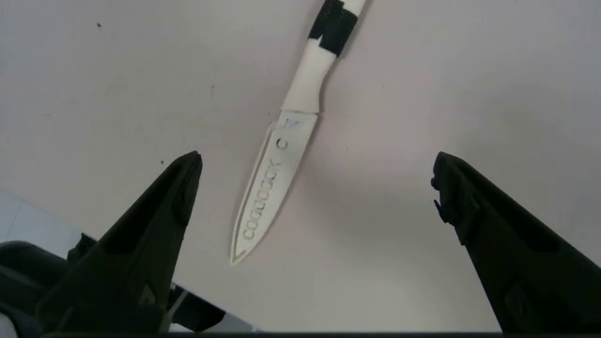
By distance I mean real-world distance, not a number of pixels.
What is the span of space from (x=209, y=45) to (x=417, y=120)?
13.9cm

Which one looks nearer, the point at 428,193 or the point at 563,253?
the point at 563,253

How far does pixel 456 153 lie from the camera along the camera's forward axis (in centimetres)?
18.9

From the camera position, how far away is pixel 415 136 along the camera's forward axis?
19.0 centimetres

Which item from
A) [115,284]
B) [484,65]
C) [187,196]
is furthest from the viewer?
[484,65]

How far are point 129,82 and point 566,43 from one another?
26.9cm

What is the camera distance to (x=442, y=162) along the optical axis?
114 mm

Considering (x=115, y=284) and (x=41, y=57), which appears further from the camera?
(x=41, y=57)

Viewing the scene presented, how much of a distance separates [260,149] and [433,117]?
11.0cm

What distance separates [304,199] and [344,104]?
6.6 cm

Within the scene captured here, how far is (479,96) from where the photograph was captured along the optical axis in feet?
0.599

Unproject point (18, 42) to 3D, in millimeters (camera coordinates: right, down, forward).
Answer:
(-191, -86, 209)

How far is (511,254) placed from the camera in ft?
0.255

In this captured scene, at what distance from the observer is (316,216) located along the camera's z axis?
0.670ft

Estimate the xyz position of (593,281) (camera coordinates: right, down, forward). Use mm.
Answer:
(63, 24, 65)

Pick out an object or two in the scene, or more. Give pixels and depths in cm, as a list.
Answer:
- white knife (273,183): 20.0 cm

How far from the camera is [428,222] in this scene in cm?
19.6

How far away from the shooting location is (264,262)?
0.213m
